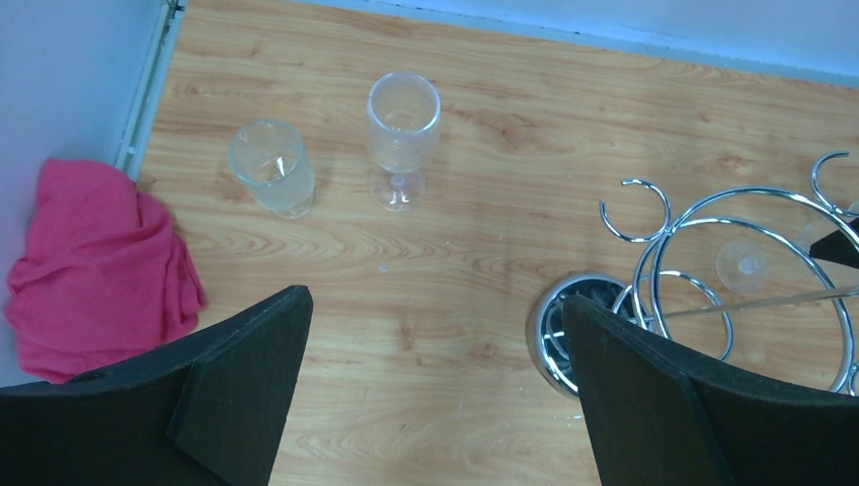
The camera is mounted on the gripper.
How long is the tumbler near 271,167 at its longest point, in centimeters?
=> 10.5 cm
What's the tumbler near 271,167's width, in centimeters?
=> 7.0 cm
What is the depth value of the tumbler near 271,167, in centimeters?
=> 47.6 cm
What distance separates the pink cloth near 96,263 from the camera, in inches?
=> 16.0 in
